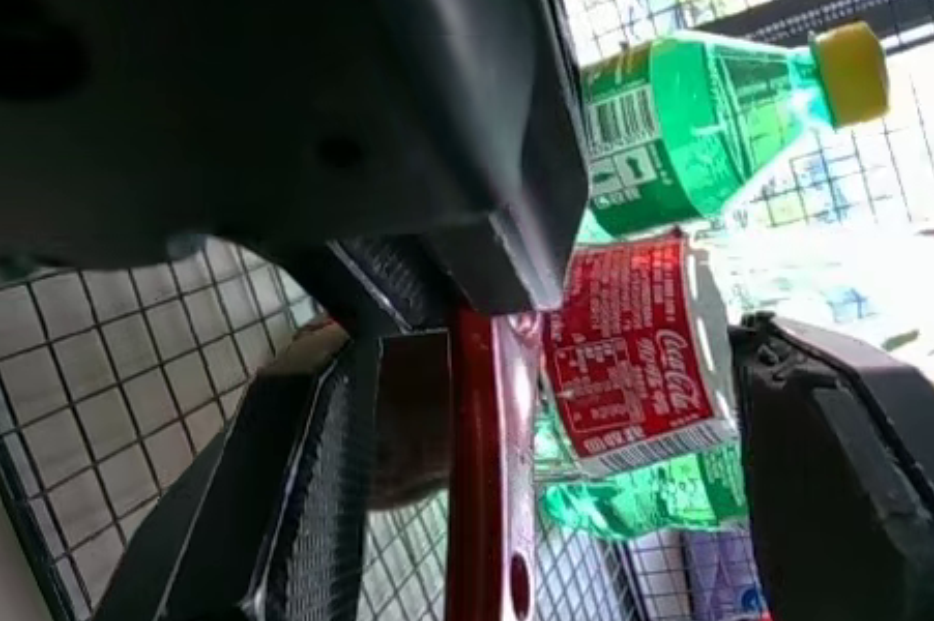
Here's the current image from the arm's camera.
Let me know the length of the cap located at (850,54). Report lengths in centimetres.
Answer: 2.9 cm.
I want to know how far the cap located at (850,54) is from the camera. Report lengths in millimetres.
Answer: 232 mm.
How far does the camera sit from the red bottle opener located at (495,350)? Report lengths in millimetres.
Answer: 90 mm.
